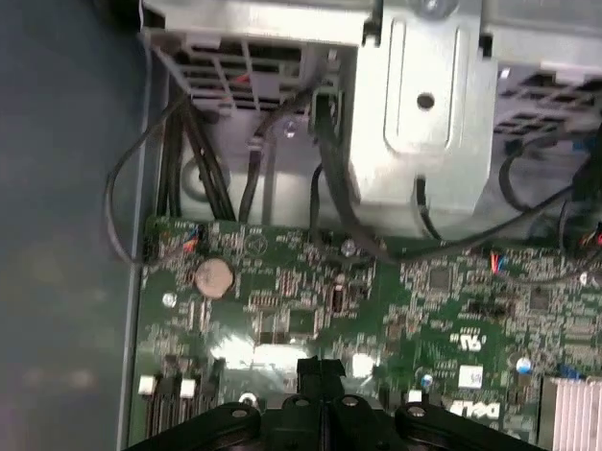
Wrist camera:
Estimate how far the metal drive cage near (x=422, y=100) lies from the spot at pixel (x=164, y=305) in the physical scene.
around 6.5 in

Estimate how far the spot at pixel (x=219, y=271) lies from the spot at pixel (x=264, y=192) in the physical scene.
around 2.1 in

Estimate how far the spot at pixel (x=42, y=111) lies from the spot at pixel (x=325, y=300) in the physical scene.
around 6.0 in

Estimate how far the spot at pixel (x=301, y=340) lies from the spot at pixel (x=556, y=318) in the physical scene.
around 5.8 in

